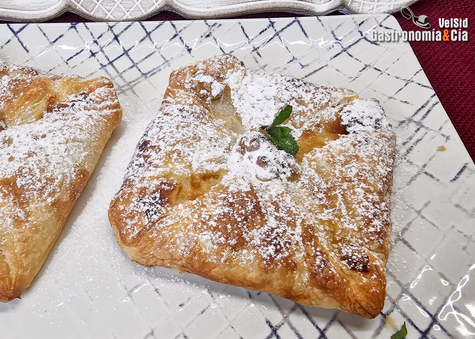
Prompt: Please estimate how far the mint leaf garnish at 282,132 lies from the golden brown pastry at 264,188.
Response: Roughly 2.8 cm in a straight line.

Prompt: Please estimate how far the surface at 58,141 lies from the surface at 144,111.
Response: Roughly 5.2 cm in a straight line.

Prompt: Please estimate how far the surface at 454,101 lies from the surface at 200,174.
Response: Roughly 14.7 cm in a straight line.

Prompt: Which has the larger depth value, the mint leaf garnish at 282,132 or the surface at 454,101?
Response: It's the surface at 454,101.

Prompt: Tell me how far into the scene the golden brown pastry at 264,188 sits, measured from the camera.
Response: Its depth is about 23.5 cm.

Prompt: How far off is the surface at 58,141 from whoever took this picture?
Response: Looks like 25.0 cm.

